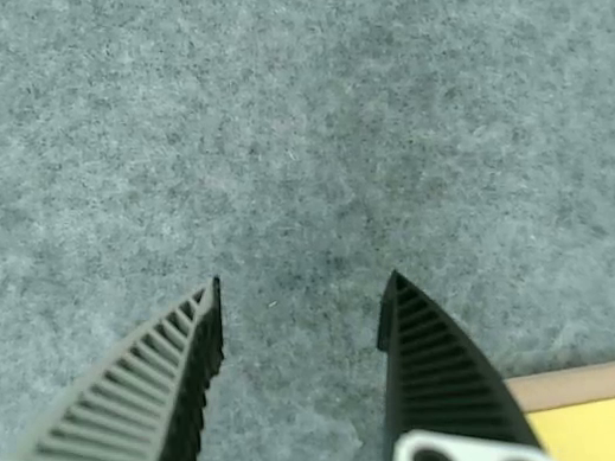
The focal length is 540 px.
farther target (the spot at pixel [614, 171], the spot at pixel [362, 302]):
spot at pixel [614, 171]
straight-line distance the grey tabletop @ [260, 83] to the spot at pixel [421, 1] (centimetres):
7.6
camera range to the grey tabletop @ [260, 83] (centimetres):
19.7
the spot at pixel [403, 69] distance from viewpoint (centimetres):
21.0
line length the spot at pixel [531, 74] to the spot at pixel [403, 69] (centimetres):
5.2
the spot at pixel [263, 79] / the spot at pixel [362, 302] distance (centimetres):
8.8
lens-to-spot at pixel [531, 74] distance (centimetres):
21.9
